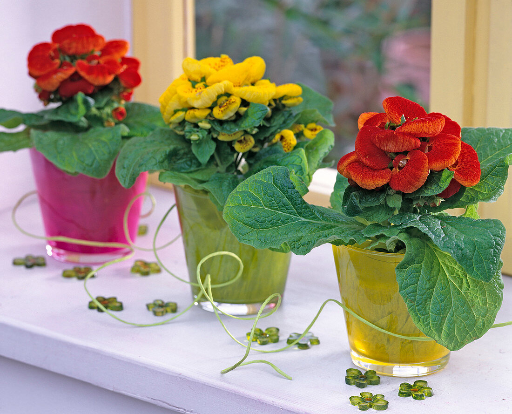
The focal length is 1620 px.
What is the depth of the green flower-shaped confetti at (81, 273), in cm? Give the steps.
Opposite edges: (62, 274), (95, 273)
Real span ≈ 3.5 cm
Apparent span = √((95 − 62)² + (274 − 273)²) = 33 px
Distance from the camera = focal length × real span ÷ apparent span = 1620 × 3.5 ÷ 33 = 171.8 cm
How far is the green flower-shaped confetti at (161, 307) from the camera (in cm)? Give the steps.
Opposite edges: (146, 308), (177, 308)
Real span ≈ 3.1 cm
Apparent span = 177 − 146 = 31 px
Distance from the camera = focal length × real span ÷ apparent span = 1620 × 3.1 ÷ 31 = 162.0 cm
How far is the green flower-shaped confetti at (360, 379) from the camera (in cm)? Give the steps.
Opposite edges: (345, 377), (380, 380)
Real span ≈ 3.2 cm
Apparent span = √((380 − 345)² + (380 − 377)²) = 35 px
Distance from the camera = focal length × real span ÷ apparent span = 1620 × 3.2 ÷ 35 = 148.1 cm
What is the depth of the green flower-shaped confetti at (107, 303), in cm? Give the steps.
Opposite edges: (88, 304), (123, 304)
Real span ≈ 3.5 cm
Apparent span = 123 − 88 = 35 px
Distance from the camera = focal length × real span ÷ apparent span = 1620 × 3.5 ÷ 35 = 162.0 cm
